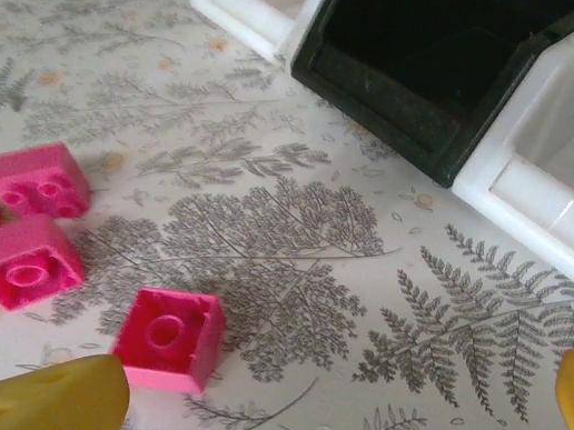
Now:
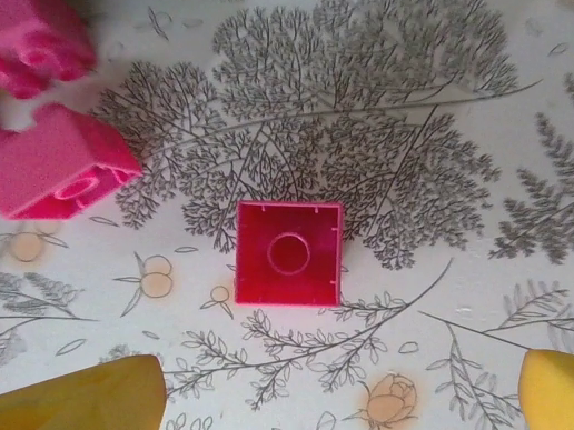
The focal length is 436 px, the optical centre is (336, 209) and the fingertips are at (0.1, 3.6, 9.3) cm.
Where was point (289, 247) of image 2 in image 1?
[167, 329]
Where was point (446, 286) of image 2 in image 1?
[309, 402]
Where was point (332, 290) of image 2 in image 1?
[189, 363]
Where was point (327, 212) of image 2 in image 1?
[205, 304]
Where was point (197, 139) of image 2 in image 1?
[134, 265]
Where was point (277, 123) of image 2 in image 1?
[196, 261]
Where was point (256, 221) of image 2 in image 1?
[147, 303]
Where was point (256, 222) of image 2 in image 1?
[147, 304]
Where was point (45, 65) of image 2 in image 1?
[53, 197]
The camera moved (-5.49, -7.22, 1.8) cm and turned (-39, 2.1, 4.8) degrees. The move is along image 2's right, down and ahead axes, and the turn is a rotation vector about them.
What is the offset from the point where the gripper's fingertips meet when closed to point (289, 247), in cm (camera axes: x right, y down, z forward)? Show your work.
Same point in image 1: (167, 329)
Lens distortion: small
Without the rotation = (167, 329) rotated by (39, -2.1, -4.8) degrees = (138, 34)
Disparity in y = 34 - 247 = -213 px
Pixels from centre = 34 - 209 = -175 px
Depth = (focal length · move down - pixels from centre · move ahead) / disparity = (436 · (-7.22) - (-175) · 1.8) / (-213) = (-3147.92 - (-315)) / (-213) = -2832.92 / (-213) = 13.3 cm
Right of the camera = (x - centre x) · depth / focal length = (289 - 336) · 13.3 / 436 = -1.4 cm
Down from the camera = (y - centre y) · depth / focal length = (247 - 209) · 13.3 / 436 = 1.2 cm
From the fingertips = (right, down, depth) - fingertips = (-1.4, 1.2, 13.3) - (0.1, 3.6, 9.3) = (-1.5, -2.4, 4.0) cm
Between the fingers? no
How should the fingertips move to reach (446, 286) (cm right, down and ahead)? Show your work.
Same point in image 1: (309, 402)
Lens distortion: small
Without the rotation = (309, 402) rotated by (39, -2.1, -4.8) degrees = (297, 94)
Disparity in y = 94 - 286 = -192 px
Pixels from centre = 94 - 209 = -115 px
Depth = (focal length · move down - pixels from centre · move ahead) / disparity = (436 · (-7.22) - (-115) · 1.8) / (-192) = (-3147.92 - (-207)) / (-192) = -2940.92 / (-192) = 15.3 cm
Right of the camera = (x - centre x) · depth / focal length = (446 - 336) · 15.3 / 436 = 3.9 cm
Down from the camera = (y - centre y) · depth / focal length = (286 - 209) · 15.3 / 436 = 2.7 cm
From the fingertips = (right, down, depth) - fingertips = (3.9, 2.7, 15.3) - (0.1, 3.6, 9.3) = (3.8, -0.9, 6.0) cm
Between the fingers? no
